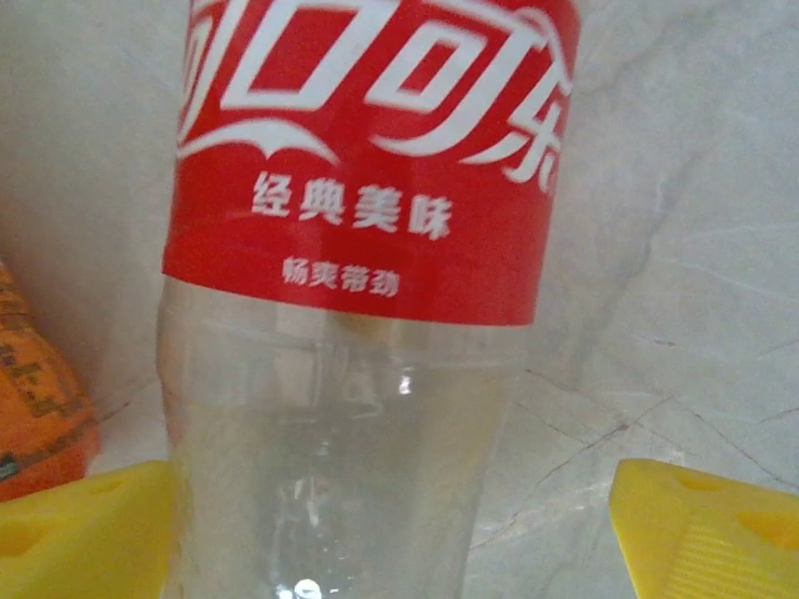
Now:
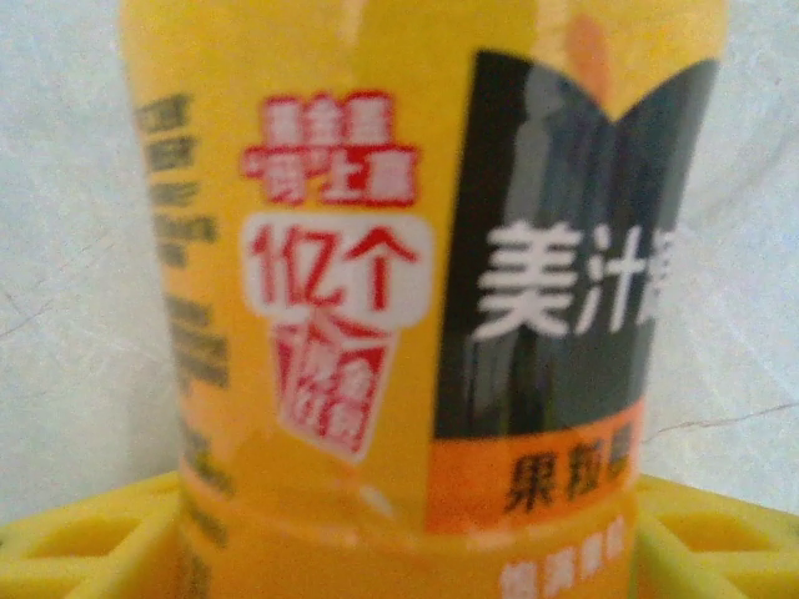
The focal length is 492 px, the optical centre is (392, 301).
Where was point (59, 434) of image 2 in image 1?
out of view
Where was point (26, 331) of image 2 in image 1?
out of view
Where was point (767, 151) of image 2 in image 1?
out of view
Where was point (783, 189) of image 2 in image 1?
out of view
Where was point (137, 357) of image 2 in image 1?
out of view
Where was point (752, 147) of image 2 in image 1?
out of view
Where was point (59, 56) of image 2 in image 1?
out of view
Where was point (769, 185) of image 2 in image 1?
out of view
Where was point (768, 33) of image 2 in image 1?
out of view
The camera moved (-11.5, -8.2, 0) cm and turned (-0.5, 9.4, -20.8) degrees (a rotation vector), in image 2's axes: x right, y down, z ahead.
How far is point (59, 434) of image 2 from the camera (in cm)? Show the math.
In image 1: out of view, so can't triangulate
Depth by eye ≈ 8.9 cm
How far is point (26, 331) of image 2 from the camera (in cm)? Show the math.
In image 1: out of view, so can't triangulate
Depth by eye ≈ 8.6 cm
